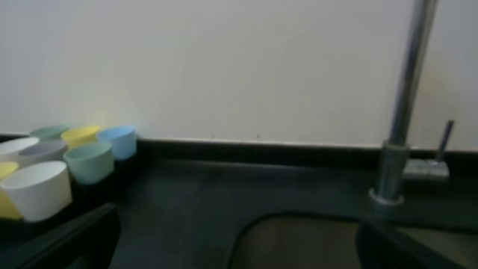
The white cup @ (35,187), left of the hand or right of it? -> Left, no doubt.
From the fingertips, how far forward (along the gripper axis) is the white cup @ (35,187), in inches? -> 7.4 inches ahead.
